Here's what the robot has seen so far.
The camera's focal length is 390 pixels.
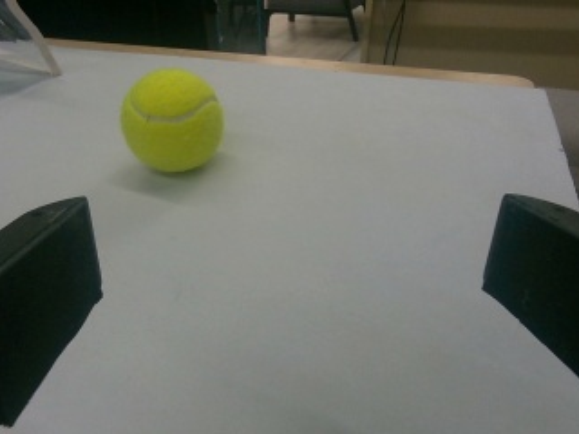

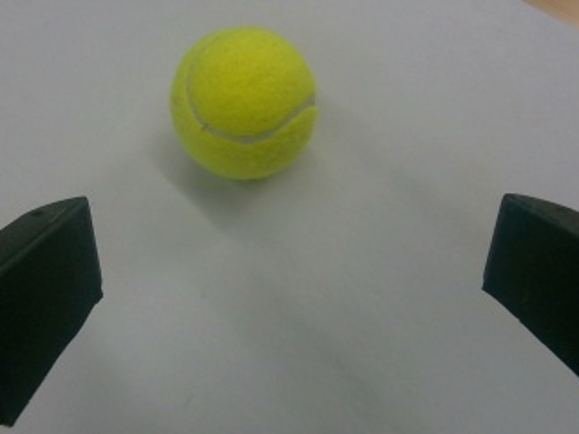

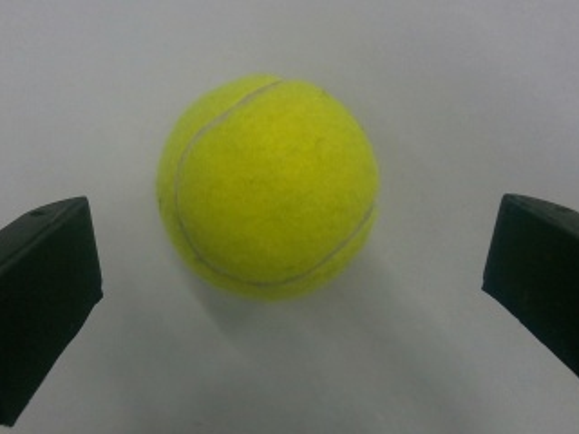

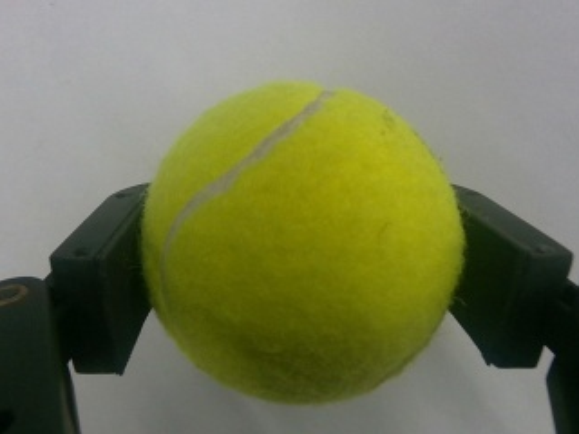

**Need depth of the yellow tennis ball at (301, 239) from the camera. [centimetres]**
It's about 6.6 cm away.

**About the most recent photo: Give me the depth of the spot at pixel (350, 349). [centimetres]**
It's about 6.9 cm away.

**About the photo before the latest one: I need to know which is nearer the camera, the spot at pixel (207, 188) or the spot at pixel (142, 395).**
Looks like the spot at pixel (207, 188).

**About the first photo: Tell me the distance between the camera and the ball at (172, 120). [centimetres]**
Looks like 22.6 cm.

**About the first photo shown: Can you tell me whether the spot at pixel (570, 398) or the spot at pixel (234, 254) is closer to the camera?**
That's the spot at pixel (570, 398).

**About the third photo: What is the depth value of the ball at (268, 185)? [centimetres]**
Somewhere near 9.1 cm.

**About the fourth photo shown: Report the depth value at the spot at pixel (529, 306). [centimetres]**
That's 7.7 cm.

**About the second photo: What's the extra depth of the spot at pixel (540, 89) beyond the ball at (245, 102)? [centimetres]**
It's 10.1 cm deeper.

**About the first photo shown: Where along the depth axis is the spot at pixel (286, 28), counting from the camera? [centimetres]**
Maybe 307.7 cm.

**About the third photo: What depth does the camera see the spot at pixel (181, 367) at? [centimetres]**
It's about 14.1 cm away.

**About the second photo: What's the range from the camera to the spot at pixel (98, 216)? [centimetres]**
18.3 cm or so.

